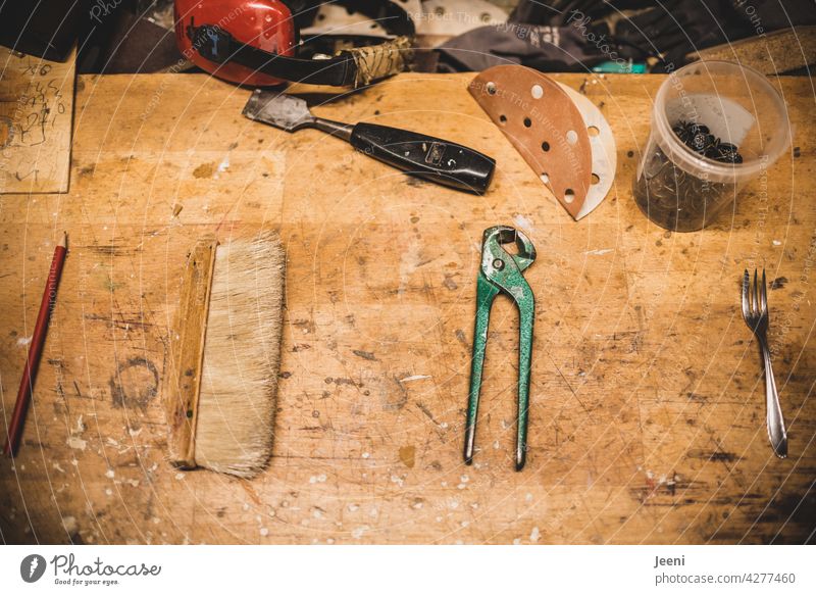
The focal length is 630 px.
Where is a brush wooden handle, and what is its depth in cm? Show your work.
Pixel: (189, 352)
Edges: (179, 466), (201, 240)
Span in the image = sqrt((201 - 179)^2 + (466 - 240)^2) = 227 px
True span ≈ 19.7 cm
Distance = focal length * true span / span in the image = 630 * 19.7 / 227 = 54.7 cm
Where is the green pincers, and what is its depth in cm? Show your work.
Pixel: (521, 293)
Edges: (505, 226), (517, 468)
Span in the image = sqrt((517 - 505)^2 + (468 - 226)^2) = 242 px
True span ≈ 21.7 cm
Distance = focal length * true span / span in the image = 630 * 21.7 / 242 = 56.5 cm
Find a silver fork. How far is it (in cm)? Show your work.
Pixel: (761, 332)
Edges: (747, 270), (781, 456)
Span in the image = sqrt((781 - 747)^2 + (456 - 270)^2) = 189 px
True span ≈ 16.7 cm
Distance = focal length * true span / span in the image = 630 * 16.7 / 189 = 55.7 cm
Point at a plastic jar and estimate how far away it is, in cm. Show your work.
Pixel: (726, 119)
Edges: (655, 221), (755, 70)
Span in the image = sqrt((755 - 655)^2 + (221 - 70)^2) = 181 px
True span ≈ 16.3 cm
Distance = focal length * true span / span in the image = 630 * 16.3 / 181 = 56.7 cm
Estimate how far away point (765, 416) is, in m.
0.547
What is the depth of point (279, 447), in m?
0.546
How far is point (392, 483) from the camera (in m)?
0.539
